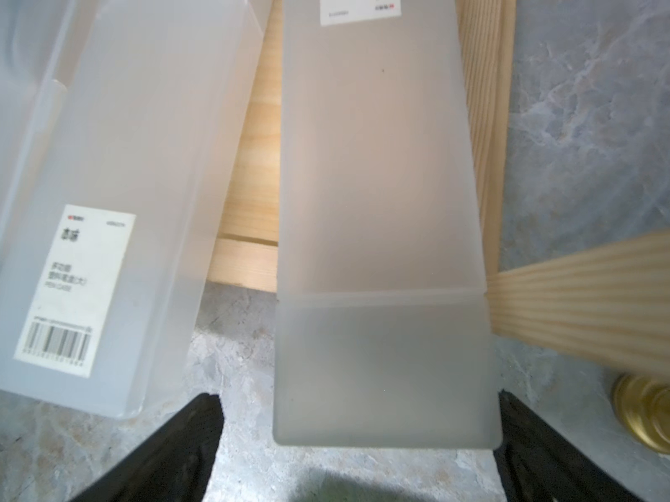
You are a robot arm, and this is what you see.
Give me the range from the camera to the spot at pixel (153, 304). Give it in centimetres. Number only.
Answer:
10.8
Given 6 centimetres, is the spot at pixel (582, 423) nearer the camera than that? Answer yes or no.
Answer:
No.
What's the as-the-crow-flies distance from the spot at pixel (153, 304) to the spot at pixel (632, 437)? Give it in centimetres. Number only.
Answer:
20.3
